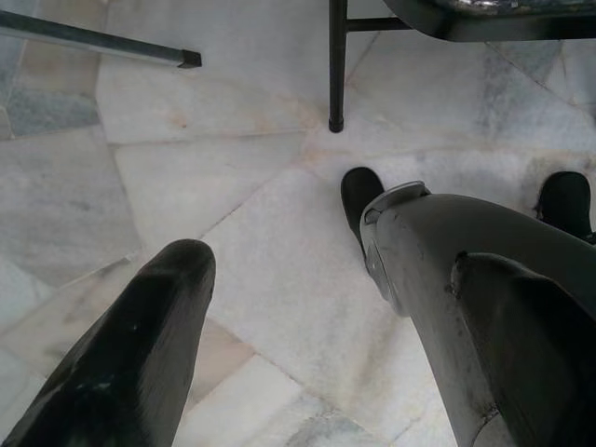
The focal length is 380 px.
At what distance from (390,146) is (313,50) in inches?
7.68

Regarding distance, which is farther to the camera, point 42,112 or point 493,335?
point 42,112

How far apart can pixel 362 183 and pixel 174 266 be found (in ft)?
1.805

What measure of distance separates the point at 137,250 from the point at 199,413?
0.319 meters

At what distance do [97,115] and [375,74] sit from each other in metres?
0.463

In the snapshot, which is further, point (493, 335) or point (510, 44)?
point (510, 44)

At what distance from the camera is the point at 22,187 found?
647mm

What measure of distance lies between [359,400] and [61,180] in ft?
2.116

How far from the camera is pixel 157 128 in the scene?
0.630 meters

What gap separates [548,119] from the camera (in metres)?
0.602

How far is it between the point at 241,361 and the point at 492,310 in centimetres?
64.8

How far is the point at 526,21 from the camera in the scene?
0.208 m

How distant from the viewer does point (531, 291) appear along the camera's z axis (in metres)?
0.074

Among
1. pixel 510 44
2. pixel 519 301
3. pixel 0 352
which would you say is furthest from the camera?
pixel 0 352

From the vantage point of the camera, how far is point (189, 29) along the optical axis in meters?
0.592

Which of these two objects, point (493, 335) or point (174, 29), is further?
point (174, 29)

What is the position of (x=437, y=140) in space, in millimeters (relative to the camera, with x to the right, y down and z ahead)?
(220, -134, 614)

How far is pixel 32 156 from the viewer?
64.1cm

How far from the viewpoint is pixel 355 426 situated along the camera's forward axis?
26.77 inches

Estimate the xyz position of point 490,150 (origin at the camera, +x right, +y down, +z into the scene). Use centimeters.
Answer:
(30.7, -11.8, 61.4)

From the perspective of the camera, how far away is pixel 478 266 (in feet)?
0.305

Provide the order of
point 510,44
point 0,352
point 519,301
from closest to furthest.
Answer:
point 519,301
point 510,44
point 0,352

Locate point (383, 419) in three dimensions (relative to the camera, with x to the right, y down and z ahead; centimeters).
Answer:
(14.6, 35.1, 67.4)
